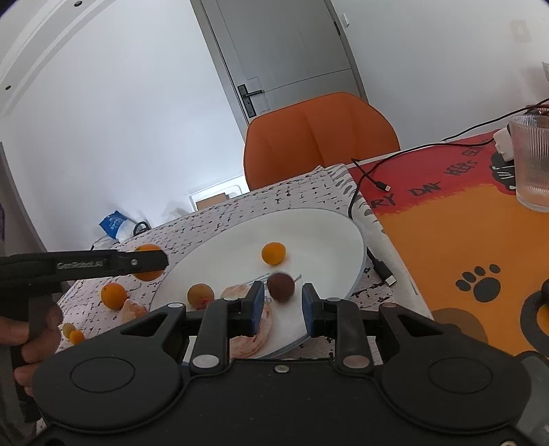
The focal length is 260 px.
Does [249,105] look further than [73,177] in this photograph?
No

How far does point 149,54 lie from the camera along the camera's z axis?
1.34 meters

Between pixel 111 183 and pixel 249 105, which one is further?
pixel 111 183

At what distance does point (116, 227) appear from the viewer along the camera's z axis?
1719mm

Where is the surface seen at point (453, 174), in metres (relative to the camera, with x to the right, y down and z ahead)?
(0.264, -0.080, 0.327)

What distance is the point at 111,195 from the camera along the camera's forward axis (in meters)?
1.81

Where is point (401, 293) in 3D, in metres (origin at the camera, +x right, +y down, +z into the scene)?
(0.090, 0.050, 0.174)

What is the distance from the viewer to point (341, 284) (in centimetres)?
17.8

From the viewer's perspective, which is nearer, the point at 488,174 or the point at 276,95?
the point at 488,174

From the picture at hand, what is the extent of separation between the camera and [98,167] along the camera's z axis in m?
1.70

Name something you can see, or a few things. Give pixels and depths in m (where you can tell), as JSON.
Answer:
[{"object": "apricot-coloured fruit", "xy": [201, 294], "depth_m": 0.227}, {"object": "ribbed glass", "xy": [530, 161]}, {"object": "orange chair", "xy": [319, 137], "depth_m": 0.771}, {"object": "patterned cloth", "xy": [309, 192], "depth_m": 0.427}, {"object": "orange paw-print mat", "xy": [446, 240], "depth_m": 0.217}, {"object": "blurred dark red fruit", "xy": [280, 287], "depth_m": 0.193}]

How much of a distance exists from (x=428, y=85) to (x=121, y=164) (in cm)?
206.7

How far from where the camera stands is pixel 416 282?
19.1cm

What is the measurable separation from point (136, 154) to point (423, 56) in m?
1.91

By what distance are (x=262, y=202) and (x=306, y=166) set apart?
13.91 inches

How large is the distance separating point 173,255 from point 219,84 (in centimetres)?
148.9

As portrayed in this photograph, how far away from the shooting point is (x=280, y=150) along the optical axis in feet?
2.44

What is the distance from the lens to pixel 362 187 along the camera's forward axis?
0.39 m
